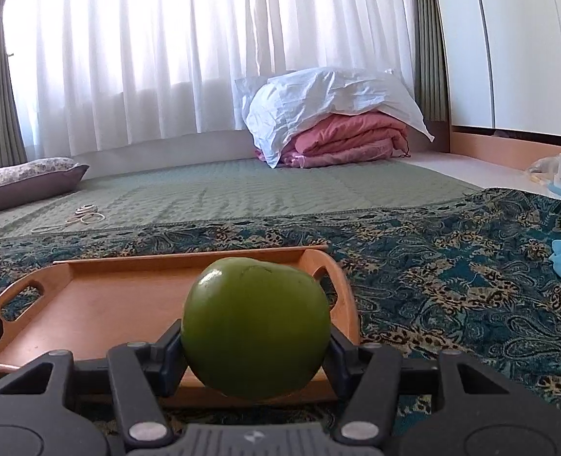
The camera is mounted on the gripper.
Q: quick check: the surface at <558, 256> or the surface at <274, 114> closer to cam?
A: surface at <558, 256>
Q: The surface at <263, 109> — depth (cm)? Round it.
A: 146
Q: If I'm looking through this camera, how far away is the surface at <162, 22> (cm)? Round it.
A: 148
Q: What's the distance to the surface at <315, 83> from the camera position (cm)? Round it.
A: 139
